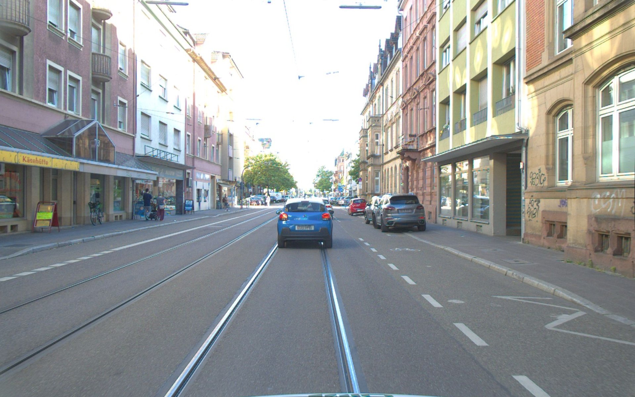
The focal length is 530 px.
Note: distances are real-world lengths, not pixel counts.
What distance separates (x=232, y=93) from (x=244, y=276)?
60820 millimetres

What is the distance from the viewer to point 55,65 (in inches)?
887

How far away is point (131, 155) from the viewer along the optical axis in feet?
105

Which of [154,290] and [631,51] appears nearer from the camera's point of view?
[154,290]

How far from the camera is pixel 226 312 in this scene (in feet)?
23.5

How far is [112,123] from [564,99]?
2303cm

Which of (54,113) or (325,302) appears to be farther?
(54,113)

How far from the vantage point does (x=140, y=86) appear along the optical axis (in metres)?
33.7

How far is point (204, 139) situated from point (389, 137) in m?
18.5

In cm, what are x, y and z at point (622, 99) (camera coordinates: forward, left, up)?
(1108, -621, 189)

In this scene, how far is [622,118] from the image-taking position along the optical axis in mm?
11075

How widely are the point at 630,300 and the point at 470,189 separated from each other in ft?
51.7

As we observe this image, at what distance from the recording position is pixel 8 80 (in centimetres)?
2013

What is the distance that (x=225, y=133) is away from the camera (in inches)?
2512

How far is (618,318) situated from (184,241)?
47.7ft

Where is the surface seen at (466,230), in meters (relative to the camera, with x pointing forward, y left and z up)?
(23.06, -6.21, -1.44)

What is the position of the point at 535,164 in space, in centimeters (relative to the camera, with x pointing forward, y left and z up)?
(1697, -678, 94)

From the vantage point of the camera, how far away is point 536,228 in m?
16.7

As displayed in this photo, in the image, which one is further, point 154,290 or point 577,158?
point 577,158

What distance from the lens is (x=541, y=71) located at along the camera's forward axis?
1622 cm

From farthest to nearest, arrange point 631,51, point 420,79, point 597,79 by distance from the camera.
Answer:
point 420,79
point 597,79
point 631,51

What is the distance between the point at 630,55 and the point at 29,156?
17.3m

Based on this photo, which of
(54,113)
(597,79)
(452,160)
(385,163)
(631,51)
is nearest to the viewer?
(631,51)
